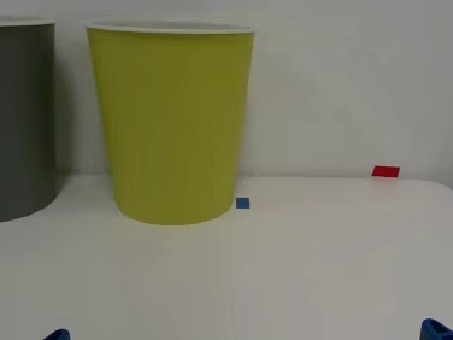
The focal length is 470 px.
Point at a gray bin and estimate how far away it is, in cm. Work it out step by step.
Pixel: (6, 81)
Edge pixels: (7, 18), (7, 218)
Size in the image = 218 - 18 = 200 px
Actual size: about 23.2 cm
Distance from the camera = focal length * actual size / size in the image = 470 * 23.2 / 200 = 54.5 cm
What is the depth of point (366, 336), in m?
0.407
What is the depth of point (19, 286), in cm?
45.1
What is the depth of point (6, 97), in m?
0.514
